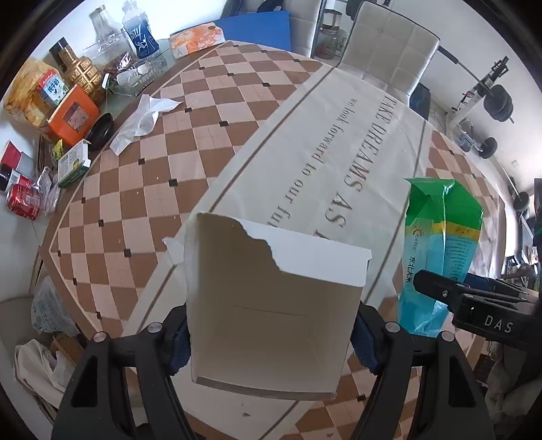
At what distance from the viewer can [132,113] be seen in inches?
11.79

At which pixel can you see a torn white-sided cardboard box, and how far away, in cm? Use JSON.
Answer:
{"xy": [274, 298], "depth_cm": 7.9}

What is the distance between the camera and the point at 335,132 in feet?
0.96

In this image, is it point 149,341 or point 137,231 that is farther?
point 137,231

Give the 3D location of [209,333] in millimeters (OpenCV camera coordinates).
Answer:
(-27, 43, 77)

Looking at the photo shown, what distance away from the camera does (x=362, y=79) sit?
2.524ft

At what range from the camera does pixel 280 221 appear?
0.26m

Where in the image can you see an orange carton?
(71, 115)

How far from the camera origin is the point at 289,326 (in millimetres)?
78

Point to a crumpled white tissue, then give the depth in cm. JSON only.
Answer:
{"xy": [142, 118], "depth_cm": 29.2}

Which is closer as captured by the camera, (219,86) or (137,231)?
(137,231)

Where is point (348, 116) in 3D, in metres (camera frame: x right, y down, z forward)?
(0.131, -0.195, 0.302)

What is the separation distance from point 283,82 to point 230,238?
14.65 inches

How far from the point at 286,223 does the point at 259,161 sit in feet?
0.31

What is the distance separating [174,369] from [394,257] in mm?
278

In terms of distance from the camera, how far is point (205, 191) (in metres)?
0.27

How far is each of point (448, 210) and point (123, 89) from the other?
625 millimetres

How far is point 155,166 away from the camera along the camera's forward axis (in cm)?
27.4

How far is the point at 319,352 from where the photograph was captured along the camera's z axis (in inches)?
3.04

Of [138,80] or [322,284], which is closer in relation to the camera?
[322,284]
